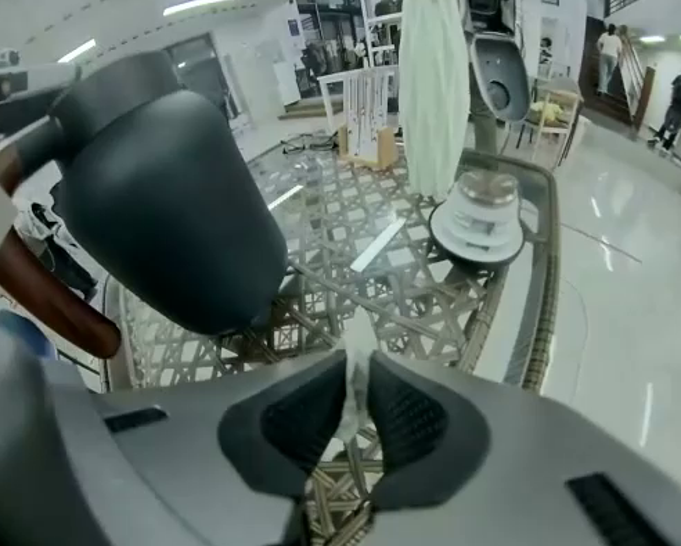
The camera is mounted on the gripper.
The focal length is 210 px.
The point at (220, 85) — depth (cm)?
Close to 345 cm.
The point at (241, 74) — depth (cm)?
Close to 314 cm.
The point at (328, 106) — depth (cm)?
Close to 195 cm.
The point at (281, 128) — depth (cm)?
Close to 350 cm.
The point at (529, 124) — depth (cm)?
Close to 95 cm.
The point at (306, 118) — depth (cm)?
Close to 362 cm.
